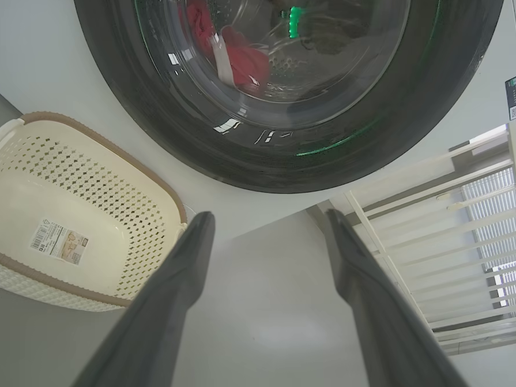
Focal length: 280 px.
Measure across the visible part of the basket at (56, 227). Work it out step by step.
Physical size ~ 24.6 cm
Edge pixels: (16, 292), (110, 142)
Size in the image = sqrt((110 - 16)**2 + (292 - 142)**2) = 177 px
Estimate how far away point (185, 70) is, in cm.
40.3
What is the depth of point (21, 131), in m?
0.363
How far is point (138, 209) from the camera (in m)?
0.552
